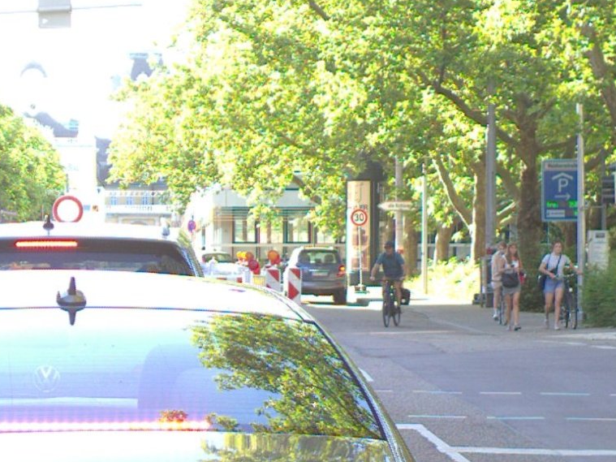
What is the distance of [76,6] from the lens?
47.7 meters

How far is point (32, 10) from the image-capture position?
47796mm

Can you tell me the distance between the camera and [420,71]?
68.6 m

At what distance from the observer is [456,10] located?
66267mm

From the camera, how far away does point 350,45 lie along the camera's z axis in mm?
71889

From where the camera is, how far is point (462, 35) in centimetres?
6635

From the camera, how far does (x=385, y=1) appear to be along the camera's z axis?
66445 millimetres

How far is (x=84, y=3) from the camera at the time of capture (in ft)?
157
